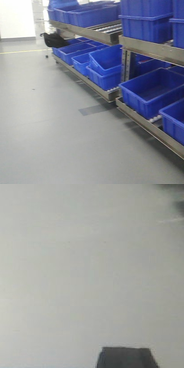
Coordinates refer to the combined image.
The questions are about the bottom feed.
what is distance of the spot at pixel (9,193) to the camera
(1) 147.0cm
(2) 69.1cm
(1)
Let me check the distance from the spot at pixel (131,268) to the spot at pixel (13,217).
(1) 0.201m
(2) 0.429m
(2)
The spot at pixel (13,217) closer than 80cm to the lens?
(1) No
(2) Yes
(1)
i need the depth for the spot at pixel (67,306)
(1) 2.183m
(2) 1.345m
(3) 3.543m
(2)
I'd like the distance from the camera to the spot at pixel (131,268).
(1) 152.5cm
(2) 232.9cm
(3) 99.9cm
(1)
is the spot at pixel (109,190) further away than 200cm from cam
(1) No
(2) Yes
(1)
